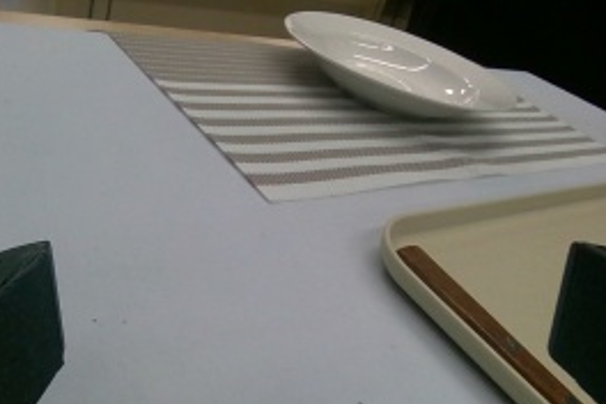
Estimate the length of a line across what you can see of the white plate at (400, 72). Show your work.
Actual span ≈ 18.1 cm
Edge pixels: (285, 27), (491, 109)
Span in the image = √((491 - 285)² + (109 - 27)²) = 222 px
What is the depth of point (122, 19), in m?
1.532
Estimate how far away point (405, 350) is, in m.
0.196
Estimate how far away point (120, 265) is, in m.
0.194
